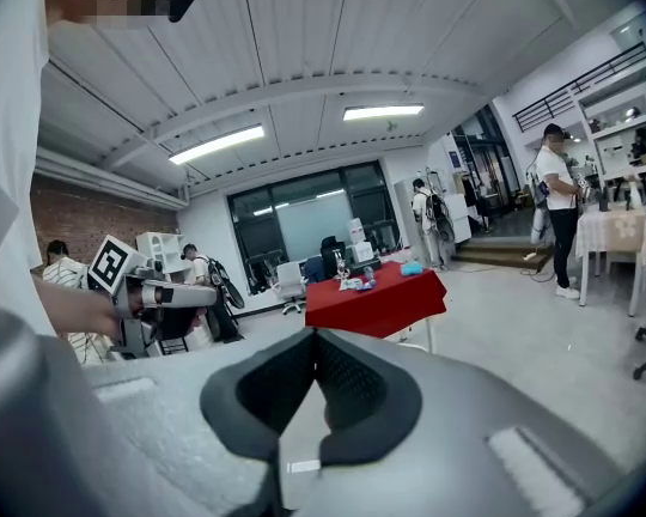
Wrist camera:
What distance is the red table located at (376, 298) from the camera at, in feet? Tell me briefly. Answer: I'd estimate 3.4 feet.
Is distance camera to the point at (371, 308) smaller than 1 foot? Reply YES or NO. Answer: NO
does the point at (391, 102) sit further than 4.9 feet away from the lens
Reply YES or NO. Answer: YES
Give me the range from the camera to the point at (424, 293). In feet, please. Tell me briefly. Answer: I'd estimate 3.4 feet.
